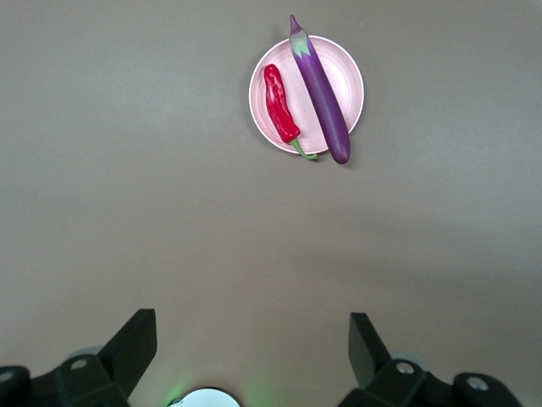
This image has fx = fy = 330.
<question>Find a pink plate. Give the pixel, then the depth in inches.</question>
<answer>(350, 80), 23in</answer>
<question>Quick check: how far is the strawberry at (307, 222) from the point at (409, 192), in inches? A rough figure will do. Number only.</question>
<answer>Strawberry not found.</answer>
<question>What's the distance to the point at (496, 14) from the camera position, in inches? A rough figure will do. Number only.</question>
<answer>22</answer>
